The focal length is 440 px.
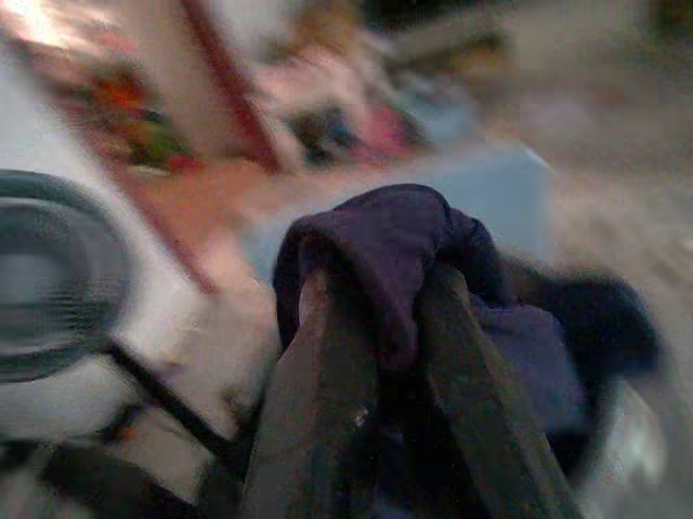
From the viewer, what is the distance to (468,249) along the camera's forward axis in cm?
10.1

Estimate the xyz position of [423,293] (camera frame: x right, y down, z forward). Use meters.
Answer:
(0.012, 0.006, 0.073)

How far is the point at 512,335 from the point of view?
4.12 inches

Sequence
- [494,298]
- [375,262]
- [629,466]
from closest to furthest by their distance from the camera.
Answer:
1. [375,262]
2. [494,298]
3. [629,466]

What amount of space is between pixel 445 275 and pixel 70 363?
2.202 ft

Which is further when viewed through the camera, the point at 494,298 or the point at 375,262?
the point at 494,298

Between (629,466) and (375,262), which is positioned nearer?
(375,262)

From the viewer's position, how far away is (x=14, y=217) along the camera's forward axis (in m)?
0.556

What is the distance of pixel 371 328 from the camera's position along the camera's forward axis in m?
0.066

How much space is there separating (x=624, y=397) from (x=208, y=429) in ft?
2.610

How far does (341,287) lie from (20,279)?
0.640m

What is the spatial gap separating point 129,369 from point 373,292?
82.7 cm

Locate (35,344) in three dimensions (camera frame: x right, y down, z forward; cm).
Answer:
(-42.3, 11.6, 58.4)

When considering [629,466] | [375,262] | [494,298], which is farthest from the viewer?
[629,466]

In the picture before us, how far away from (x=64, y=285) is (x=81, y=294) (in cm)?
2.7

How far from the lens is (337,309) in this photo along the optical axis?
66 mm

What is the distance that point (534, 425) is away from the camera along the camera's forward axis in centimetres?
5.9

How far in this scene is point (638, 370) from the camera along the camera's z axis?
12.16 inches

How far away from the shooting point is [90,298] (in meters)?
0.611

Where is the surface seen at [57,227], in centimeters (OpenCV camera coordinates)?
(-39.1, -4.1, 58.1)

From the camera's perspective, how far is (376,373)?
0.060 m
